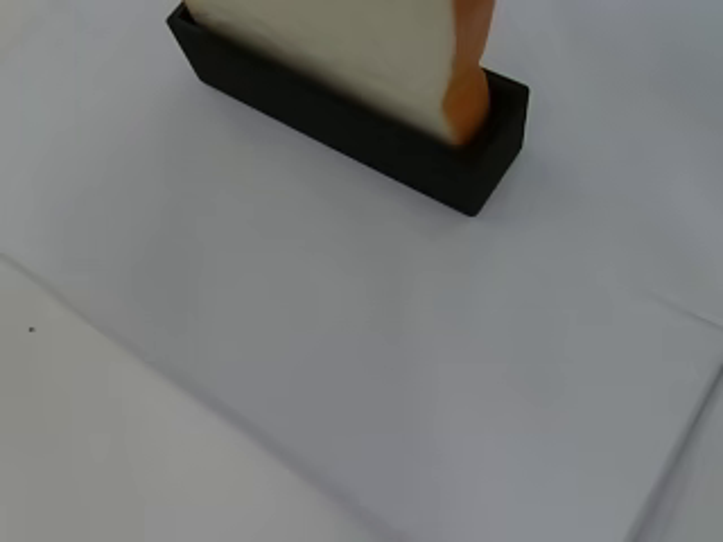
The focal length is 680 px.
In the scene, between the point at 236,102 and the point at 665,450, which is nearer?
the point at 665,450

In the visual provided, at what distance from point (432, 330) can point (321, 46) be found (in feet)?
0.462

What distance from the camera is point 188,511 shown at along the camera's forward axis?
1.013 feet

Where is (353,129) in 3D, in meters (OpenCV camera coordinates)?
(-0.006, -0.070, 0.341)

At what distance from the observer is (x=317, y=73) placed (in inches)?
13.05

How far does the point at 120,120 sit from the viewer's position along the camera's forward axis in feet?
1.307

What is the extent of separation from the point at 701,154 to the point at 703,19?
84mm

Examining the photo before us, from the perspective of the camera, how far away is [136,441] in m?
0.325

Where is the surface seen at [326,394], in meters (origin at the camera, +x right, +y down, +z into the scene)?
(-0.018, 0.058, 0.320)

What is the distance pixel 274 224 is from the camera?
14.10 inches

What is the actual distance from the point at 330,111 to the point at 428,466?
0.577 ft

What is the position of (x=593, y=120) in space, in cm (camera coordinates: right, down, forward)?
(11.7, -7.7, 35.3)

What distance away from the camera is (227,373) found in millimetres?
331

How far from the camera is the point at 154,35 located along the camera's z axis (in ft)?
1.373

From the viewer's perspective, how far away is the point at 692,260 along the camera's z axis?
31.8cm

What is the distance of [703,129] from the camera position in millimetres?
342

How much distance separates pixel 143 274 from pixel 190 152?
0.245ft

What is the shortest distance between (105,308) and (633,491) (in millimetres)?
264

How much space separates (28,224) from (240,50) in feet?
0.499
